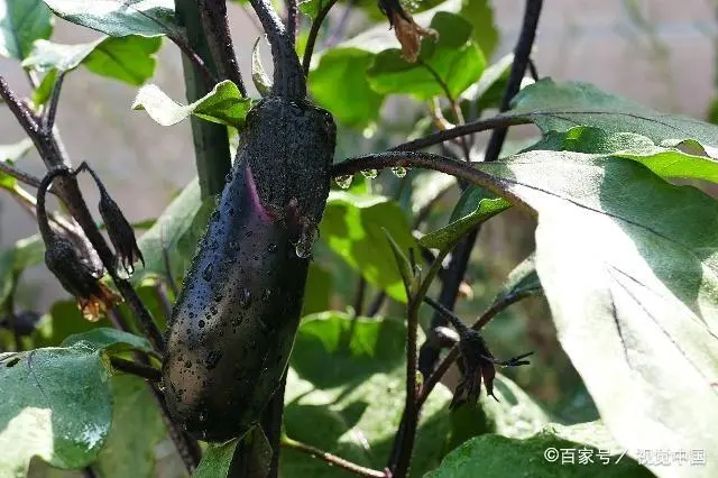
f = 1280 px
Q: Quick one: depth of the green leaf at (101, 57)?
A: 60.0 cm
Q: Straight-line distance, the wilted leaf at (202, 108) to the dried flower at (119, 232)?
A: 9.1 cm
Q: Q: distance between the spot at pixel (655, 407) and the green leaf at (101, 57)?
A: 34.4 cm
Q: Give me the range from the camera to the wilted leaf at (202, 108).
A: 40.7 cm
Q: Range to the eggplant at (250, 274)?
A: 40.8 cm
